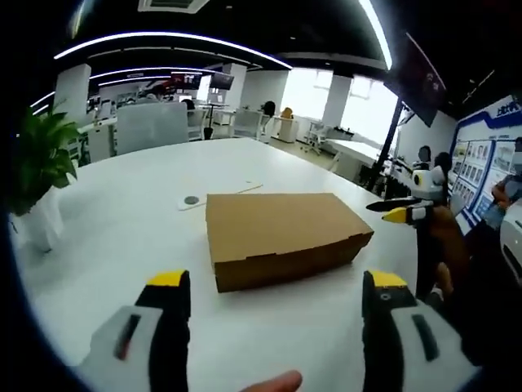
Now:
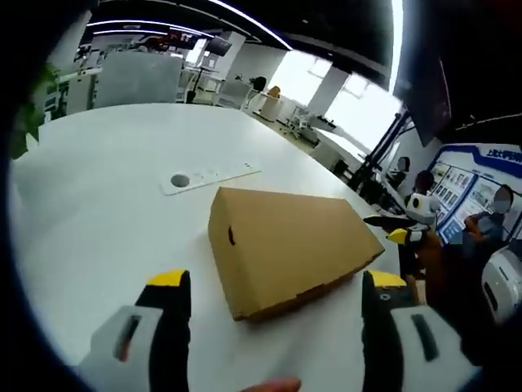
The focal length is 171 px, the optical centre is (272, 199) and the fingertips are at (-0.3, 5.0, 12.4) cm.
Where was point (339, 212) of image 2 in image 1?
[324, 202]
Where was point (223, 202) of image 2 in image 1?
[210, 207]
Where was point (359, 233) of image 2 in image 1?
[343, 216]
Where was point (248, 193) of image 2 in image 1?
[234, 197]
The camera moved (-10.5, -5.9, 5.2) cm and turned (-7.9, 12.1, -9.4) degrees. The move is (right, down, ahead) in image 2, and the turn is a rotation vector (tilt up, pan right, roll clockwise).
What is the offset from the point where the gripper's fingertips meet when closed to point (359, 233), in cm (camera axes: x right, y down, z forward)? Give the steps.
In image 1: (343, 216)
Lens distortion: too large to triangulate
Depth ≈ 29.6 cm
Right of the camera ≈ 16.8 cm
Down from the camera ≈ 6.5 cm
From the fingertips = (right, down, depth) - fingertips = (16.8, 6.5, 29.6) - (-0.3, 5.0, 12.4) = (17.1, 1.5, 17.2) cm
Would closing now pinch that exact spot? no
